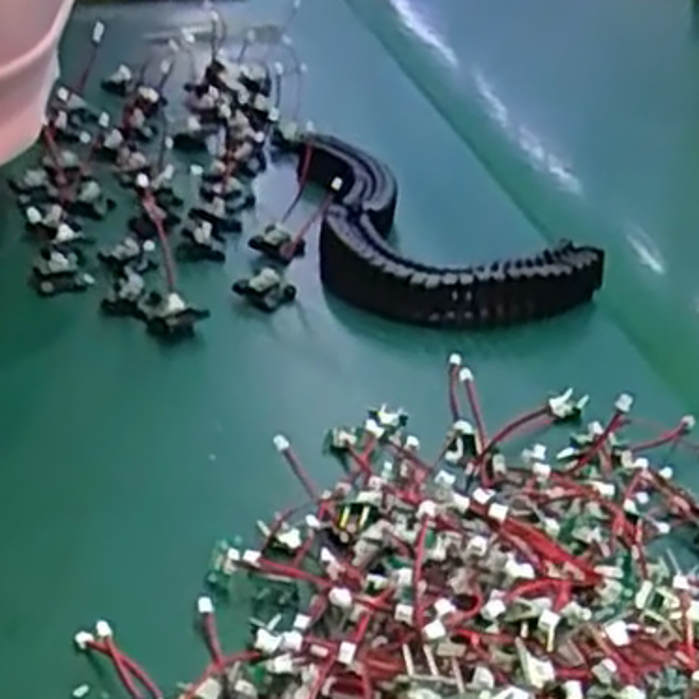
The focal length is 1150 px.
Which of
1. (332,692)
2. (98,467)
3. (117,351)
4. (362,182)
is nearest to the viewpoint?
(332,692)

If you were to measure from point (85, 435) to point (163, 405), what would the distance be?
3.5 cm

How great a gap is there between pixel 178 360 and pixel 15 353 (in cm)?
7.1

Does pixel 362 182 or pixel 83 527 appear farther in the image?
pixel 362 182

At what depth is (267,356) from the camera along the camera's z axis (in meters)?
0.507

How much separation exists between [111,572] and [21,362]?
14.2 centimetres

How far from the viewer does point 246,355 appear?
0.508 m

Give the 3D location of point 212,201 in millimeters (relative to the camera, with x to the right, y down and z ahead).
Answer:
(-72, -78, 610)

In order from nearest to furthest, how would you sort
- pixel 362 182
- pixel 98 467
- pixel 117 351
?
pixel 98 467, pixel 117 351, pixel 362 182

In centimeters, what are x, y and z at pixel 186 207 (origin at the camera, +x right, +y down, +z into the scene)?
(-8.6, -7.5, 60.9)

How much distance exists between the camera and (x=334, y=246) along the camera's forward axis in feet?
1.818

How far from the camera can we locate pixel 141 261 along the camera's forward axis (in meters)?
0.549

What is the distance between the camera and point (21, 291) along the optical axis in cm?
53.7

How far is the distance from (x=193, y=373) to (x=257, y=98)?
0.304 meters

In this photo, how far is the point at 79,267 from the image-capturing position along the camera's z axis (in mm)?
556

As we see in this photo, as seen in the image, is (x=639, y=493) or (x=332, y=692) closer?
(x=332, y=692)

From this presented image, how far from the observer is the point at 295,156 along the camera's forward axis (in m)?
0.681

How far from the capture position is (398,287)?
520 millimetres

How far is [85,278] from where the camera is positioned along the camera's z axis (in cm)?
53.2

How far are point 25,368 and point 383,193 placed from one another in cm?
20.5

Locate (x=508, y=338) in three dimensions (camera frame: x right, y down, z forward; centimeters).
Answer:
(7.0, -0.5, 50.8)

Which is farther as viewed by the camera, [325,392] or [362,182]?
[362,182]
